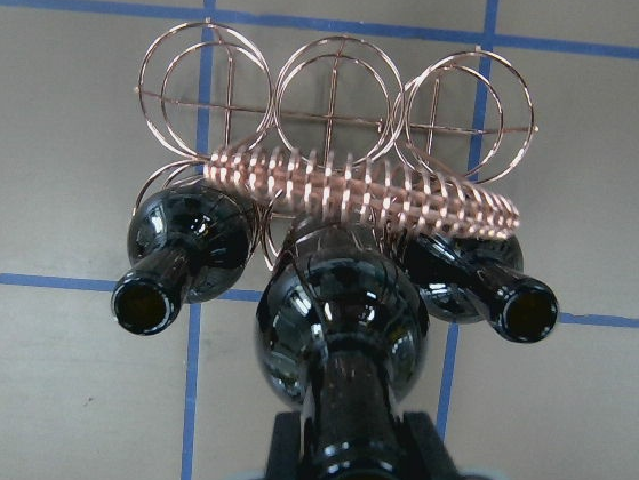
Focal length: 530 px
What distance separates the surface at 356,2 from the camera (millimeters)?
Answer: about 448 millimeters
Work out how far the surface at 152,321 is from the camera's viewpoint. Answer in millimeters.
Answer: about 222 millimeters
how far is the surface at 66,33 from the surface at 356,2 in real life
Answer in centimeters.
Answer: about 24.2 centimeters
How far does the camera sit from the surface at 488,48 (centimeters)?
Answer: about 45.7 centimeters
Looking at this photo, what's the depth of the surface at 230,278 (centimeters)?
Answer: about 30.7 centimeters
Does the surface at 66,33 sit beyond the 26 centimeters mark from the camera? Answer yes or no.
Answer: yes
